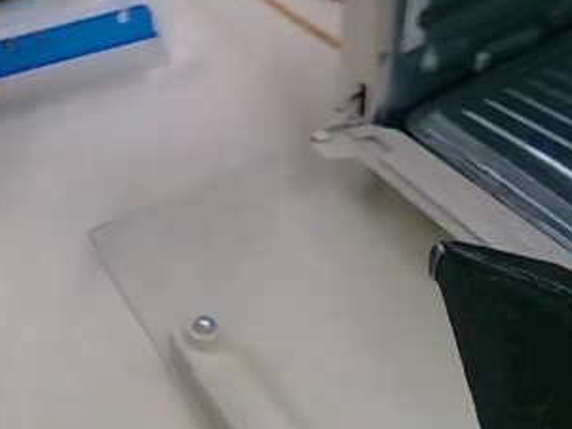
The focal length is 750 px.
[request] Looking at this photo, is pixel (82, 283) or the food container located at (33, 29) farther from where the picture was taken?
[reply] I think the food container located at (33, 29).
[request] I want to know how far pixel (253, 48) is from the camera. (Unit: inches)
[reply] I'd estimate 19.1 inches.
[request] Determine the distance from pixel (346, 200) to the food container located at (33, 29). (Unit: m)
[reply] Somewhere around 0.194 metres.
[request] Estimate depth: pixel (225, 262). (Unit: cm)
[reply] Somewhere near 34.0 centimetres.
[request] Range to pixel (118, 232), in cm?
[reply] Estimated at 35.5 centimetres.
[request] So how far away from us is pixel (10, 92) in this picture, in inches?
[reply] That's 17.6 inches.
